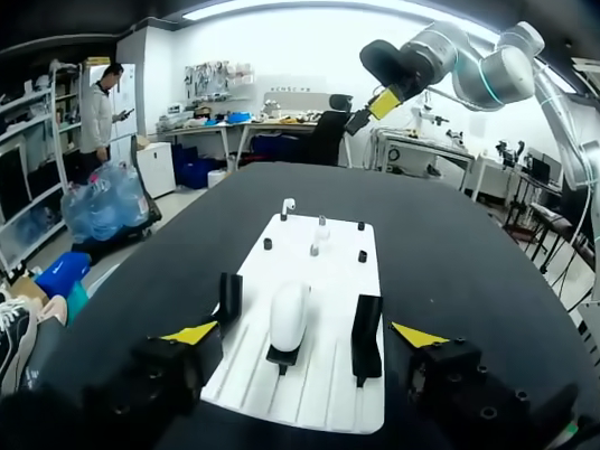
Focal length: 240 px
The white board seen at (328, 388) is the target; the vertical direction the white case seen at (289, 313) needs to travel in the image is down.
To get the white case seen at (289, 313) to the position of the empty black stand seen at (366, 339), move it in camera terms 58 mm to the right, 26 mm down and 9 mm forward.
